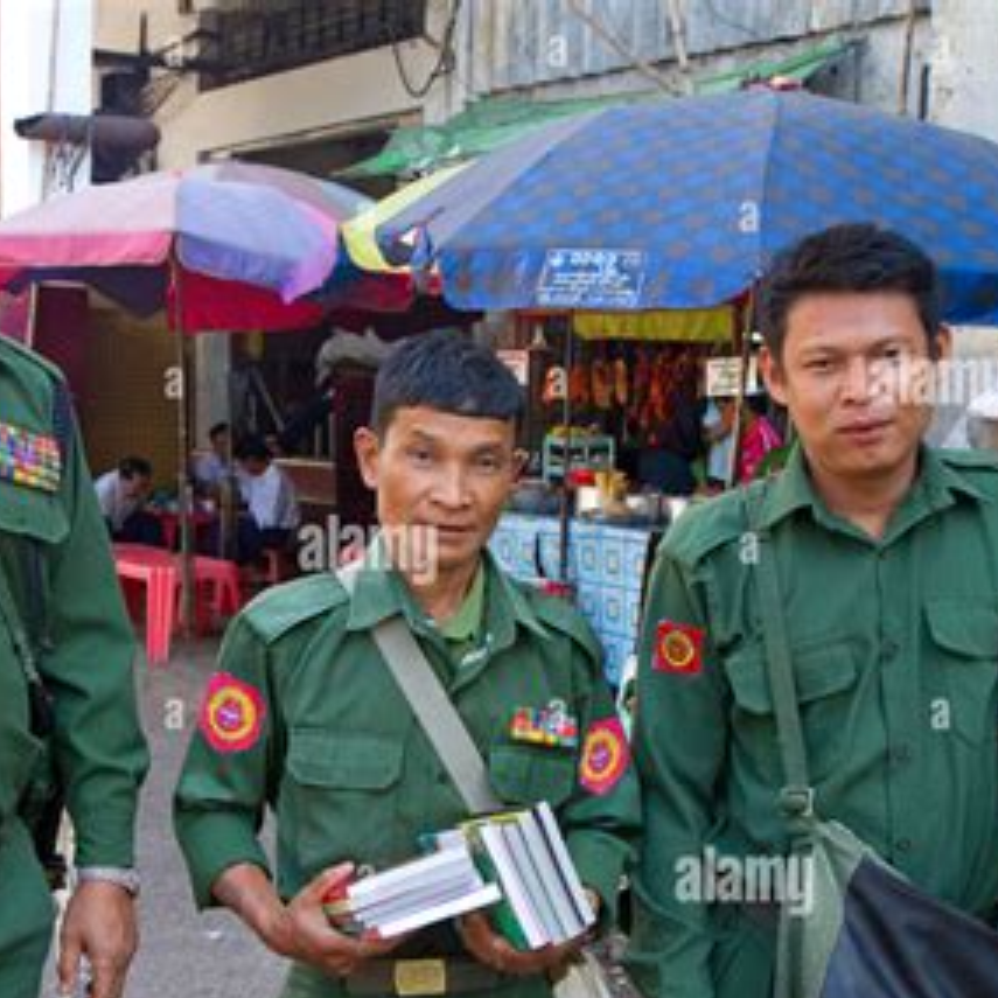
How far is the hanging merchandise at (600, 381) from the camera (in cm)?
1080.1
